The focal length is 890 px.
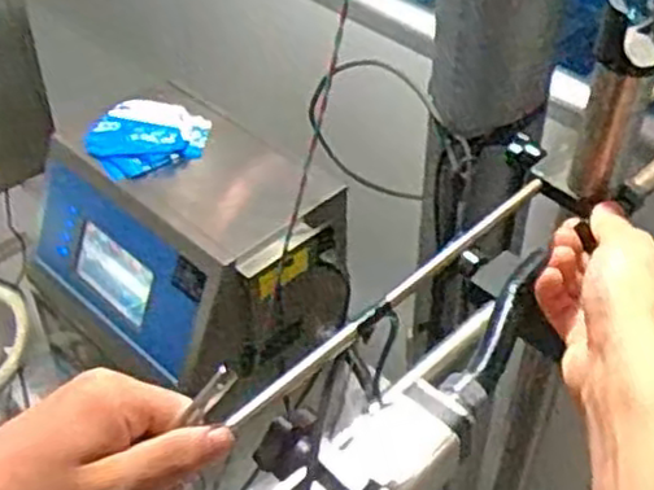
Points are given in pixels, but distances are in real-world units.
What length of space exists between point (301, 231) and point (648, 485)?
0.80 metres

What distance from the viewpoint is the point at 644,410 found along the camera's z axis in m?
0.38

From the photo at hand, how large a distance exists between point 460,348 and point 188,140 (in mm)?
734

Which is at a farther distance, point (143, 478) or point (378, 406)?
point (378, 406)

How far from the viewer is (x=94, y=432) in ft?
1.21

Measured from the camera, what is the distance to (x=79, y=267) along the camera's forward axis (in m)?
1.29

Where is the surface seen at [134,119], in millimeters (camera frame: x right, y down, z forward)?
(-274, -178, 1268)

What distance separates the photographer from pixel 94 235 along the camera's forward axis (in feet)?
4.05

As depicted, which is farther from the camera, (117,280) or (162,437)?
(117,280)

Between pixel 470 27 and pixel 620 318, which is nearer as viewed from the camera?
pixel 620 318

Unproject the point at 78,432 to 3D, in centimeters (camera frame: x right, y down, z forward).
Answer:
(-10.1, 7.7, 36.5)

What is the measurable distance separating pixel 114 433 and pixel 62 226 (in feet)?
3.16

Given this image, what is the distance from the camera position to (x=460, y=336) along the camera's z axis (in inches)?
23.16

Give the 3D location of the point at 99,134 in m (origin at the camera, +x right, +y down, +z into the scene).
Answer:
(-0.310, -0.151, 1.214)

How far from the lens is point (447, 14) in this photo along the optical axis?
775 mm

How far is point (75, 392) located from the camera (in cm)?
37.6

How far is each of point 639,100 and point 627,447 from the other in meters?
0.19

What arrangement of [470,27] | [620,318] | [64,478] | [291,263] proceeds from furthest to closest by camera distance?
[291,263]
[470,27]
[620,318]
[64,478]

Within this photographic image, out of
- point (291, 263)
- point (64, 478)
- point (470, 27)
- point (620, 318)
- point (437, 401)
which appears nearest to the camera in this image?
point (64, 478)

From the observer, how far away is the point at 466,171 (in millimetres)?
827

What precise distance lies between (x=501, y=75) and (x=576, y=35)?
0.242 feet

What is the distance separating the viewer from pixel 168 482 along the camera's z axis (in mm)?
382

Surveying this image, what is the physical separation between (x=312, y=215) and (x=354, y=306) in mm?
158
